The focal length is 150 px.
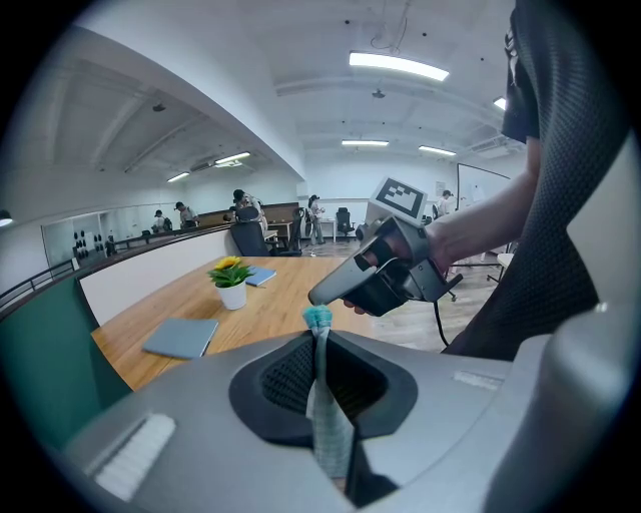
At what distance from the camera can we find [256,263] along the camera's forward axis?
3.084 feet

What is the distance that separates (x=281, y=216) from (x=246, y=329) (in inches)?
185.97

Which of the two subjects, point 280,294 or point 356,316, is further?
point 280,294

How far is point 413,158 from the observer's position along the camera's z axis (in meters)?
4.014

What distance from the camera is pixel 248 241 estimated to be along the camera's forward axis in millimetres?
1301

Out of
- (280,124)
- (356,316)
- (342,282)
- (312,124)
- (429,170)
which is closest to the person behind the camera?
(342,282)

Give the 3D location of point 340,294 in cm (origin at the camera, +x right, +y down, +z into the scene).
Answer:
(2.1, 4.3, 16.1)

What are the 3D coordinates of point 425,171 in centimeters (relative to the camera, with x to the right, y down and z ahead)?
(349.1, -276.8, 407.4)

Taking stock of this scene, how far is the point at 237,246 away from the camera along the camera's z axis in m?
1.176

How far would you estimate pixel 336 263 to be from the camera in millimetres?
916

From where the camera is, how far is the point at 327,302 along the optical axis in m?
0.163

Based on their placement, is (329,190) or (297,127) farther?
(329,190)

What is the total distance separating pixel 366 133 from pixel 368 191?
1734 millimetres

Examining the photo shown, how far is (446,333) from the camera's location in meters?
1.158

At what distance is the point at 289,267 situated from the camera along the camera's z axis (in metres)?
0.868

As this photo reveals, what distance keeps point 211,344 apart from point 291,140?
12.905 ft

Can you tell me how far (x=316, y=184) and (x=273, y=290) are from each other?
15.092 feet
